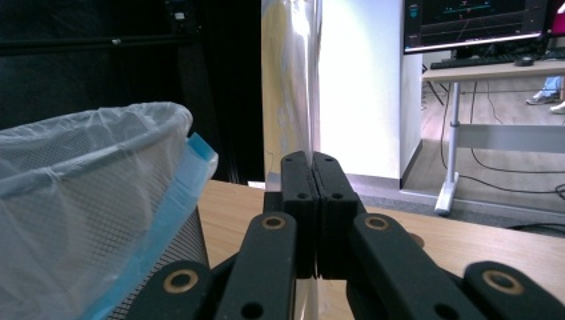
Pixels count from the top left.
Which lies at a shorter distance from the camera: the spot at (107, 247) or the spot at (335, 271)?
the spot at (335, 271)
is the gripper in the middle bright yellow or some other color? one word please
black
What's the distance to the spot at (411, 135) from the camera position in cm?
approx. 195.0 cm
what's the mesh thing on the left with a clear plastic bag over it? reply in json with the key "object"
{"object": "trash bin"}
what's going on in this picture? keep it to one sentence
a black robot gripper holds up some clear, shiny plastic above a wooden surface, next to a bin with a plastic liner, with a desk and monitor in the background.
